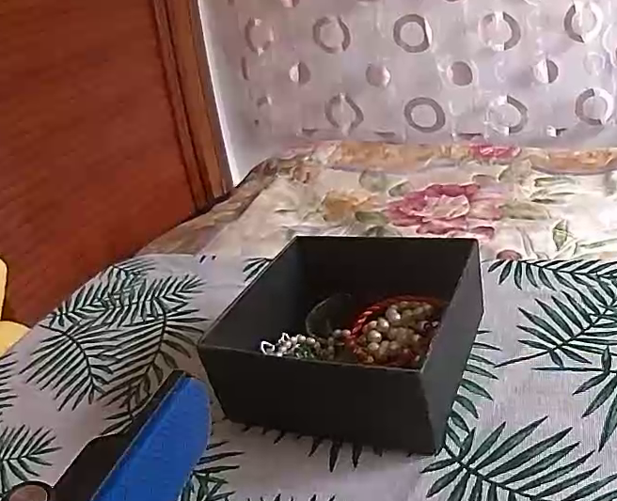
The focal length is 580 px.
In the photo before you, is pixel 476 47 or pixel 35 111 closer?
pixel 35 111

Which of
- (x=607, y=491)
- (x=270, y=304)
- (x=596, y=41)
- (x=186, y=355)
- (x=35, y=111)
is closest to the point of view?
(x=607, y=491)

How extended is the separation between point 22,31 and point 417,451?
1068mm

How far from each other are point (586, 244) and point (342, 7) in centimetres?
153.0

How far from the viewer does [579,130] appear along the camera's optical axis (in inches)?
77.01

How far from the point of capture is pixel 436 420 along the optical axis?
0.880ft

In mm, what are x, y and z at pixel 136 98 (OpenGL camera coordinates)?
(-422, 350, -1313)

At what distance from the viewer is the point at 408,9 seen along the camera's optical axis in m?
2.010

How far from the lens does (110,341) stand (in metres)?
0.445

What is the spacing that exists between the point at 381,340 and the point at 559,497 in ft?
0.423

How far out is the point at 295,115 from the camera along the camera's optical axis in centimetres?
238.6

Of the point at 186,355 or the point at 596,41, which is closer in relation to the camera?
the point at 186,355

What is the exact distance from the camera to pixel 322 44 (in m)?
2.203

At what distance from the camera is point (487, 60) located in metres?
1.982

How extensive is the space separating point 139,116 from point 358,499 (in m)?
1.228

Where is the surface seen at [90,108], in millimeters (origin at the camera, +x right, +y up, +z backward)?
(-487, 295, -1179)

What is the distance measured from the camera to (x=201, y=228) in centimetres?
124.9

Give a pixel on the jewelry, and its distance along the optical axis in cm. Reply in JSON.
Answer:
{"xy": [396, 326], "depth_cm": 31.8}
